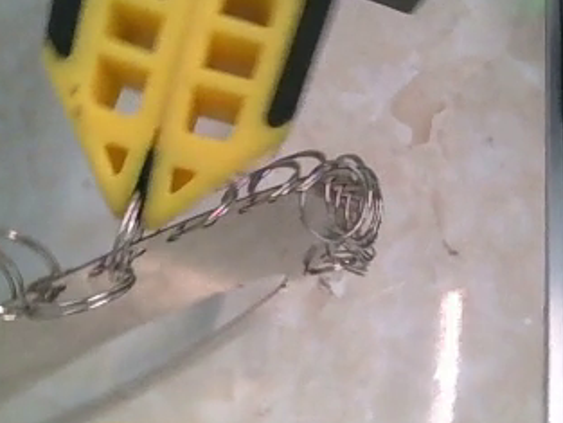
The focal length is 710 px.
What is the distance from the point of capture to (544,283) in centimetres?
33.2

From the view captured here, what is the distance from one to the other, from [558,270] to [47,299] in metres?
0.261

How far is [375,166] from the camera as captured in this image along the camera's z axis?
34.6 cm

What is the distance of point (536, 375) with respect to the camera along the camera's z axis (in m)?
0.310

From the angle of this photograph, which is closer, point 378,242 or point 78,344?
point 78,344

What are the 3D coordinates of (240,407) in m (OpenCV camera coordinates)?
(-0.016, 0.078, 0.284)

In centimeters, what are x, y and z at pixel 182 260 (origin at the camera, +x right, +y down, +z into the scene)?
(-2.2, 1.1, 16.5)

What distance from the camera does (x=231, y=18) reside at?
0.446ft

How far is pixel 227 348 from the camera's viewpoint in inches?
11.57

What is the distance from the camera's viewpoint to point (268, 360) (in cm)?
29.4

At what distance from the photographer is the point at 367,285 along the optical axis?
31.7 cm

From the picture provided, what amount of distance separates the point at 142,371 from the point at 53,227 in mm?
73

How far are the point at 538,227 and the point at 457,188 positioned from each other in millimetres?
46

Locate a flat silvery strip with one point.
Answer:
(85, 350)

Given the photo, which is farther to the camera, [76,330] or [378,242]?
[378,242]

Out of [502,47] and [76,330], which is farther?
[502,47]

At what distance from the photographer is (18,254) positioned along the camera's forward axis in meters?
0.299

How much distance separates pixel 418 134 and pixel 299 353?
0.437 feet
